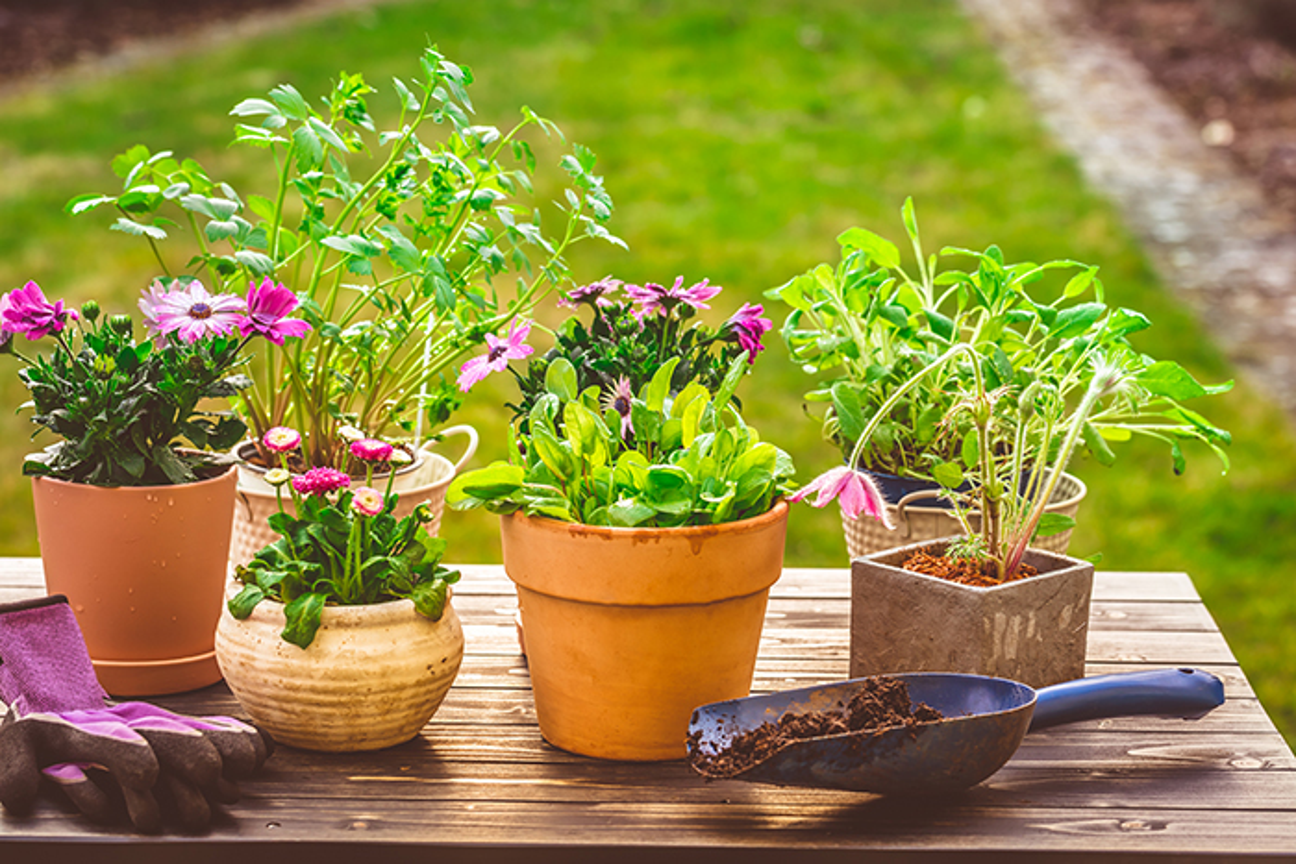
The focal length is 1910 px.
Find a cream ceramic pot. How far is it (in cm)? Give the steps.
Pixel: (341, 674)
Edges: (224, 676), (458, 672)
Span in pixels = sqrt((458 - 224)^2 + (676 - 672)^2) = 234 px
Physical span ≈ 13.1 cm
Depth = focal length * physical span / span in pixels = 1910 * 13.1 / 234 = 106.9 cm
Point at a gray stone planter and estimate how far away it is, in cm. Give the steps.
Pixel: (971, 620)
Edges: (850, 617), (1087, 624)
Span in pixels = sqrt((1087 - 850)^2 + (624 - 617)^2) = 237 px
Physical span ≈ 13.9 cm
Depth = focal length * physical span / span in pixels = 1910 * 13.9 / 237 = 112.0 cm
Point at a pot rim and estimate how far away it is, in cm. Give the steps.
Pixel: (654, 531)
Edges: (502, 517), (784, 517)
Span in pixels = 784 - 502 = 282 px
Physical span ≈ 16.0 cm
Depth = focal length * physical span / span in pixels = 1910 * 16.0 / 282 = 108.4 cm
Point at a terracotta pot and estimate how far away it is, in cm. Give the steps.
Pixel: (639, 624)
Edges: (532, 676), (780, 557)
Span in pixels = sqrt((780 - 532)^2 + (676 - 557)^2) = 275 px
Physical span ≈ 15.4 cm
Depth = focal length * physical span / span in pixels = 1910 * 15.4 / 275 = 107.0 cm
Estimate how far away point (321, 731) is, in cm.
108.1
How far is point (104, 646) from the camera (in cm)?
115.3
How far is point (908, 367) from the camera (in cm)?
127.6
